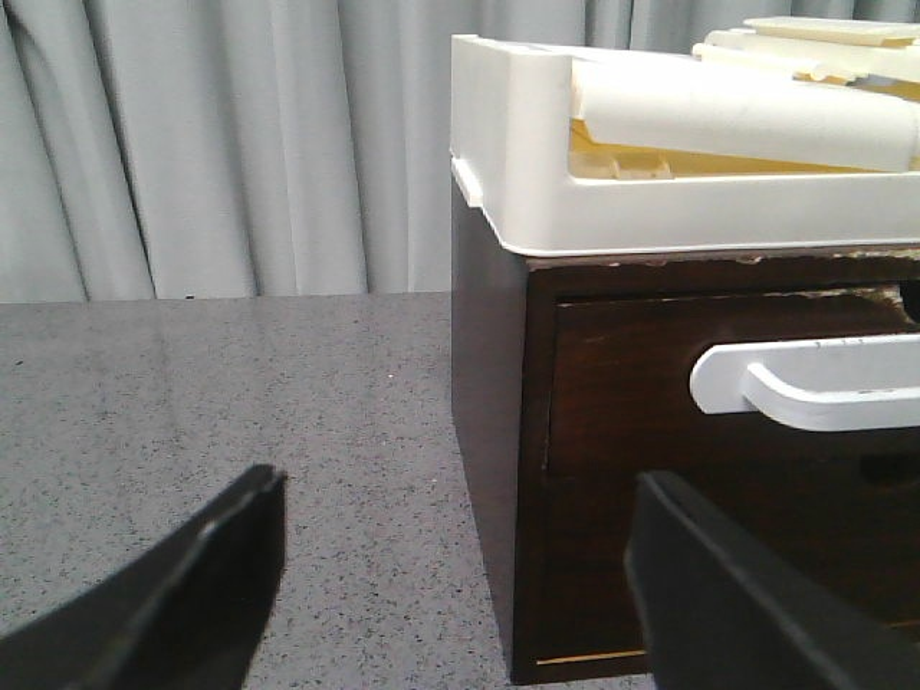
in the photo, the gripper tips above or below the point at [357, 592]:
above
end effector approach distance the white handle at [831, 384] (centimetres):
15.6
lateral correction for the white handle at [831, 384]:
right
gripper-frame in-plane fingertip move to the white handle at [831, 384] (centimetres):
right by 14.9 and down by 5.3
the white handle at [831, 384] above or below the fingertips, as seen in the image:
above
